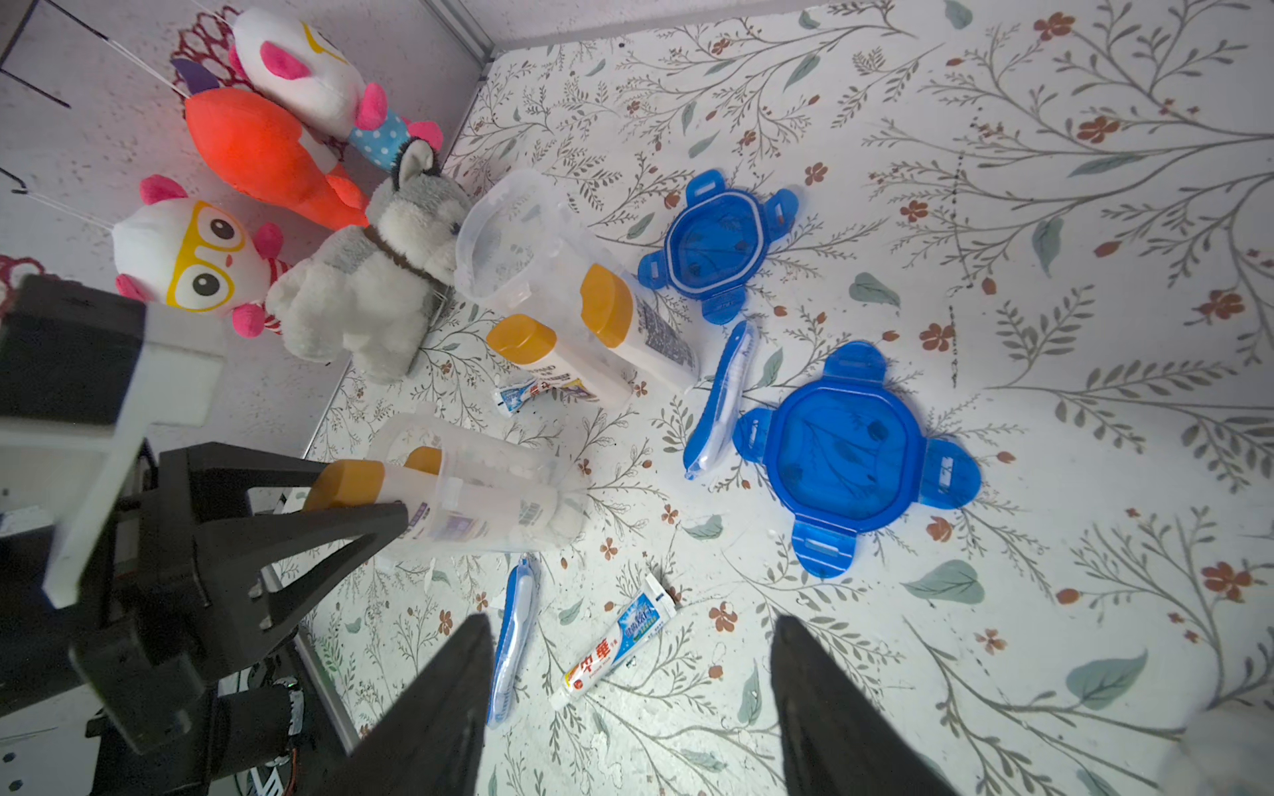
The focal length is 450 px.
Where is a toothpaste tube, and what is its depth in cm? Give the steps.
Pixel: (614, 647)
Edge pixels: (579, 695), (664, 589)
Apparent size = √((664 - 579)² + (695 - 589)²) = 136 px
True size ≈ 8.8 cm
Distance = focal length · true size / apparent size = 450 · 8.8 / 136 = 29.1 cm
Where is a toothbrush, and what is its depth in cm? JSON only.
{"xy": [513, 635], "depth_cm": 34.0}
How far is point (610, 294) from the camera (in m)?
0.24
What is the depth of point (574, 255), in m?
0.26
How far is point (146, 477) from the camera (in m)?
0.18
